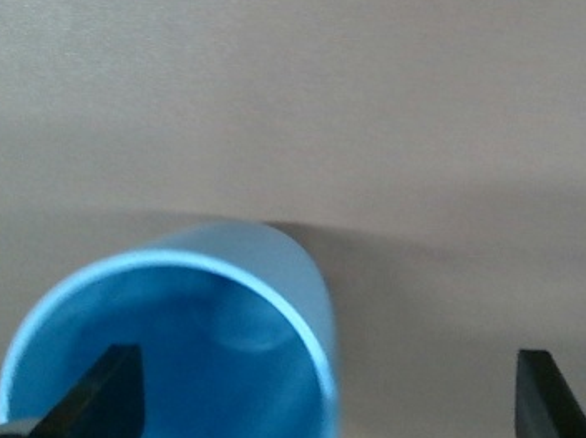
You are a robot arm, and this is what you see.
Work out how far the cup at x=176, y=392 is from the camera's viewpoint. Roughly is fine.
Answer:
22cm.
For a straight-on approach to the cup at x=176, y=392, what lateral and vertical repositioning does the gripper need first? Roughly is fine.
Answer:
Left 6cm and down 3cm.
